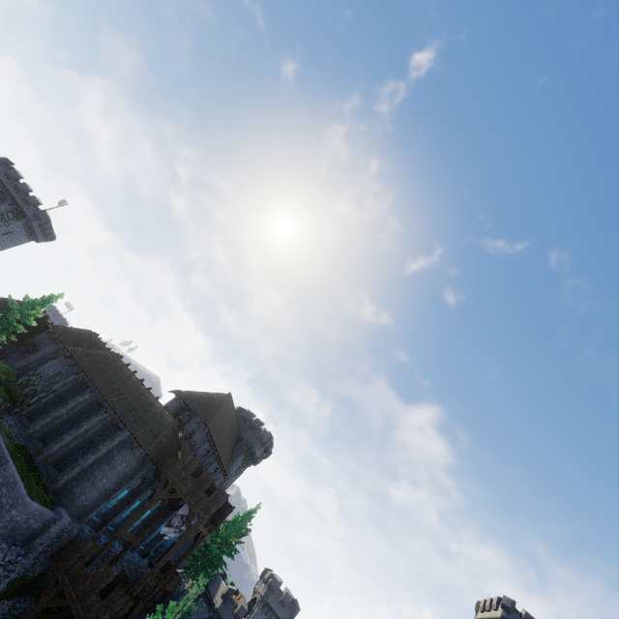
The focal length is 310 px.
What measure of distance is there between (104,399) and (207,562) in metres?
26.9

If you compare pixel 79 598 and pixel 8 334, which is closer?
pixel 79 598

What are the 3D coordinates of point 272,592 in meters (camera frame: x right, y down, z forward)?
(-6.20, 47.13, 51.56)

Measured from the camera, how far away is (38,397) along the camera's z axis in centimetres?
2755

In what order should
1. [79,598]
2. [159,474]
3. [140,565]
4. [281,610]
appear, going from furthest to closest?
[281,610], [140,565], [159,474], [79,598]

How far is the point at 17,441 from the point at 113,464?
6712 mm

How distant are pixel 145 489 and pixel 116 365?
41.3ft

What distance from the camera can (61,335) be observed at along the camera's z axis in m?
37.0

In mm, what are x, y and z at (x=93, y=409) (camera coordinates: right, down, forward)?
(-19152, 8869, 27422)

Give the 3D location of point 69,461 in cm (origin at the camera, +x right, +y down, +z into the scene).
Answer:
(-1880, 1191, 2420)

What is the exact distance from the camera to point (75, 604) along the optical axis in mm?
19734

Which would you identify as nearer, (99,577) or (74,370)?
(99,577)

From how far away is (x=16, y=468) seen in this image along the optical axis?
798 inches

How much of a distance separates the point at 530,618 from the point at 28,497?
219 feet

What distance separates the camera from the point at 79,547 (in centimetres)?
2178

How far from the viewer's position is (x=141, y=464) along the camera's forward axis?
1013 inches

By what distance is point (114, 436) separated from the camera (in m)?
25.5

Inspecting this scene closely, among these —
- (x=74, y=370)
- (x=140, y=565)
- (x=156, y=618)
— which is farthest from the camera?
(x=140, y=565)

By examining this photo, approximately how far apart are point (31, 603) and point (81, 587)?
216 inches

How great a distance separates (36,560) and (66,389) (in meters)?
12.9

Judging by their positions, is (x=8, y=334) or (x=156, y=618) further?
(x=8, y=334)

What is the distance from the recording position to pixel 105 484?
23547 millimetres

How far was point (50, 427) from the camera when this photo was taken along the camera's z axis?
85.0 feet
